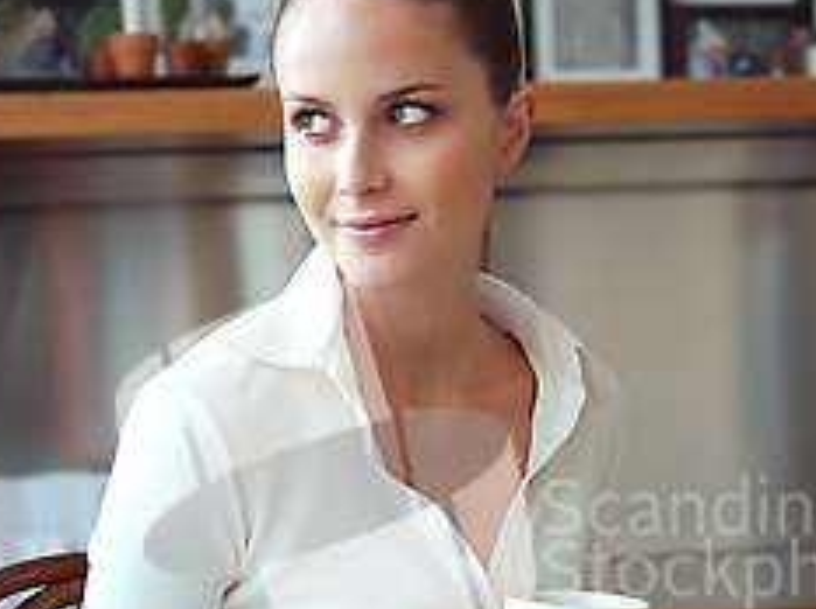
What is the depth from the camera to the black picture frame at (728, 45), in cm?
338.9
